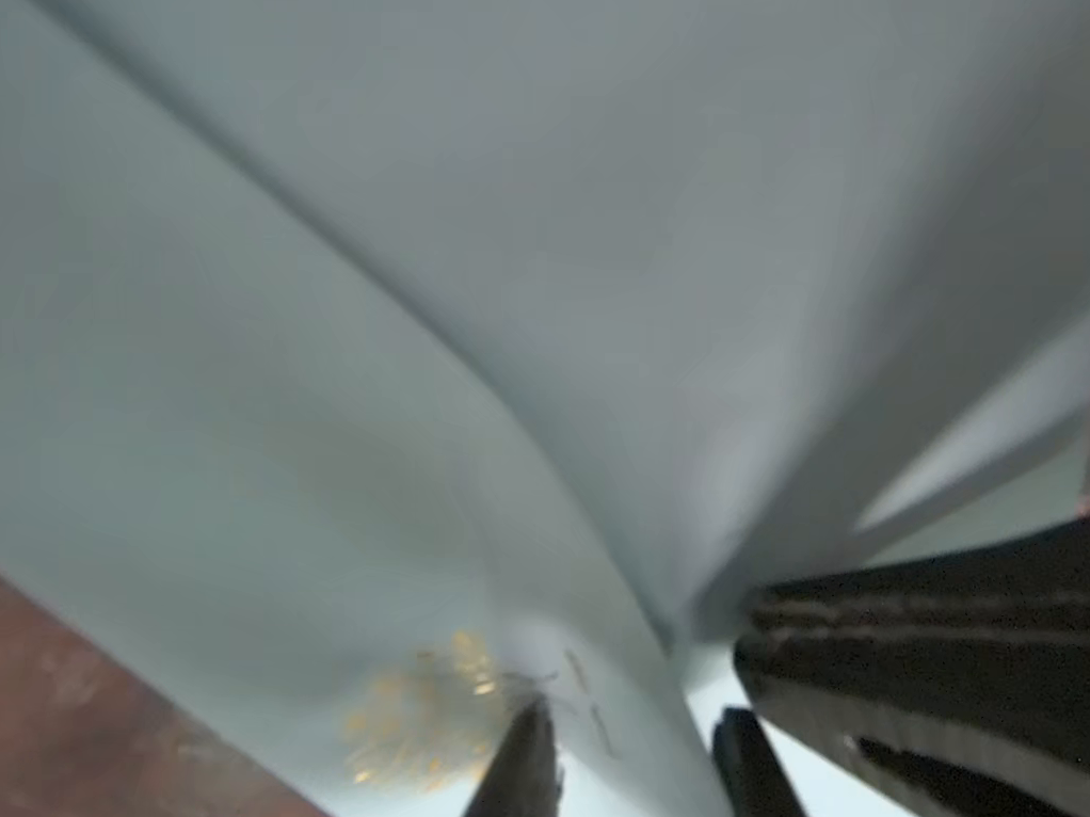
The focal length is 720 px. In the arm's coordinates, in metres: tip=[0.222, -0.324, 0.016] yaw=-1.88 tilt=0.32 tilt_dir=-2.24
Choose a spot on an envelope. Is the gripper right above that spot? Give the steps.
Envelope: at (502, 39)
Where the gripper would land: (628, 725)
Offset right in the image ≈ -0.009 m
Offset up in the image ≈ 0.083 m
Image right, in the arm's axes = (cos(yaw), sin(yaw)) = (cos(-1.88), sin(-1.88)) = (-0.304, -0.953)
Image up, in the arm's axes = (-sin(yaw), cos(yaw)) = (0.953, -0.304)
Move = offset right · image right + offset up · image up = -0.009 · (-0.304, -0.953) + 0.083 · (0.953, -0.304) = (0.082, -0.017) m
New position = tip + move = (0.222, -0.324) + (0.082, -0.017) = (0.304, -0.341) m
Distance to move = √(0.082² + (-0.017)²) = 0.084 m
Lined up (within 0.02 m)? 0.084 ≥ 0.02, so no
